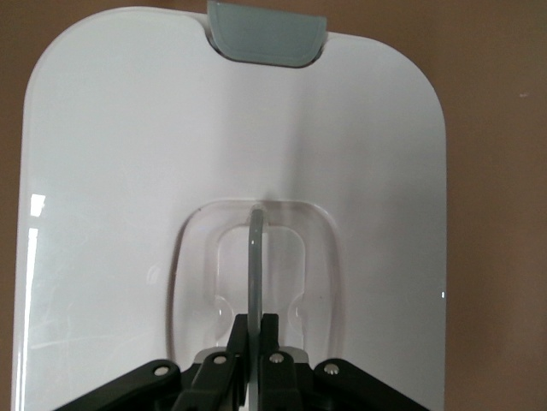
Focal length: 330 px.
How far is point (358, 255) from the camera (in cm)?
21.8
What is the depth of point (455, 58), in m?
0.361
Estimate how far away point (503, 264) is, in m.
0.381
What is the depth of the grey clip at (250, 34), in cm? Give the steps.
Real size ≈ 6.7 cm
Opposite edges: (211, 28), (321, 45)
Apparent size = √((321 - 211)² + (45 - 28)²) = 111 px
Distance from the camera = focal length × real size / apparent size = 330 × 6.7 / 111 = 19.9 cm
